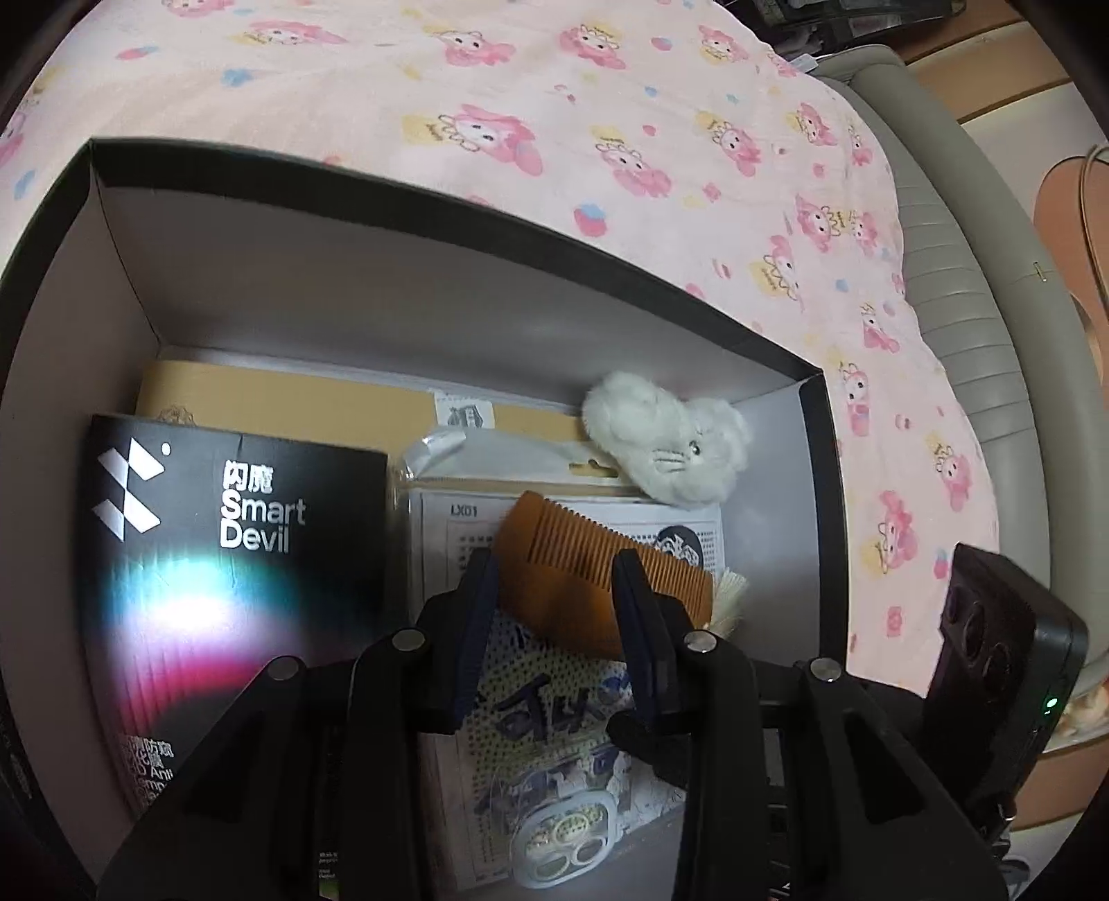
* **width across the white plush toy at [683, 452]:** 44 mm.
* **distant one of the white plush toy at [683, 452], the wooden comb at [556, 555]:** The white plush toy.
